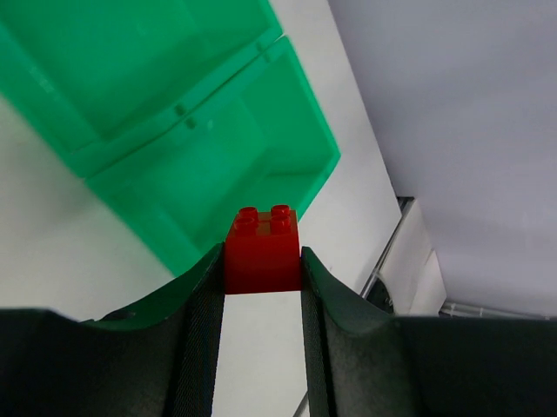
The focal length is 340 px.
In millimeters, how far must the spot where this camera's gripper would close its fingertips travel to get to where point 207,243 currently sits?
152

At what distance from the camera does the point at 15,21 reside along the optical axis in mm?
204

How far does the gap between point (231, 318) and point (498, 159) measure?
1.451ft

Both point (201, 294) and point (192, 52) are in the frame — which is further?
point (192, 52)

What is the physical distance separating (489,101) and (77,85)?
478mm

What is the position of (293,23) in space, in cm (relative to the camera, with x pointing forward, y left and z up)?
(39.8, -1.9, 22.1)

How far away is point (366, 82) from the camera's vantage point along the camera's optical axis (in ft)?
1.696

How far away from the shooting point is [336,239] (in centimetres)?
45.5

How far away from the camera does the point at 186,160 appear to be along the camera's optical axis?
0.948 feet

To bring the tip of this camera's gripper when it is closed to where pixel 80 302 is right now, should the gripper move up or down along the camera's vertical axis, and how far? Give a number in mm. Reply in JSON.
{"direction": "down", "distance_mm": 46}

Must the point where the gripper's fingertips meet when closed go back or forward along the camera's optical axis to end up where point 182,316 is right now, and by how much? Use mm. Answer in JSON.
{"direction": "back", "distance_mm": 71}

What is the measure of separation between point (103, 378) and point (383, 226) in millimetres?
542

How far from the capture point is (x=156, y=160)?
0.667 ft

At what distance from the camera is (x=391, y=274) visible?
557mm

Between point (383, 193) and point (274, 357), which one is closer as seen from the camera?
point (274, 357)

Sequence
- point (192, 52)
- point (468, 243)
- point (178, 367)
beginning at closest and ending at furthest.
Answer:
point (178, 367) → point (192, 52) → point (468, 243)

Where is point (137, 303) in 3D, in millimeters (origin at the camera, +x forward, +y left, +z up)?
(86, 36, -24)

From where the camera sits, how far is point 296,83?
0.282 metres

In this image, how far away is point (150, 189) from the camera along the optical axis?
10.40 inches

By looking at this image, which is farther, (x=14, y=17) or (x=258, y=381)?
(x=258, y=381)

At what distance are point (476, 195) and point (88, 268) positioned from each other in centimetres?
55.9

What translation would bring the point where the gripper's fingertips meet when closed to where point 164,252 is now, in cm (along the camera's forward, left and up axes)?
(8.8, 7.2, -1.1)

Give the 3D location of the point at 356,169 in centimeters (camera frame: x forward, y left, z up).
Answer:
(49.5, -11.5, 5.9)

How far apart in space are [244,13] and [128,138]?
14.4cm

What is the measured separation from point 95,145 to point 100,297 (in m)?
0.113

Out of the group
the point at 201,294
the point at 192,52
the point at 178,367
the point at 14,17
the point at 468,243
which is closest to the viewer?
the point at 178,367

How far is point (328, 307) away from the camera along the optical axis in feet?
0.269
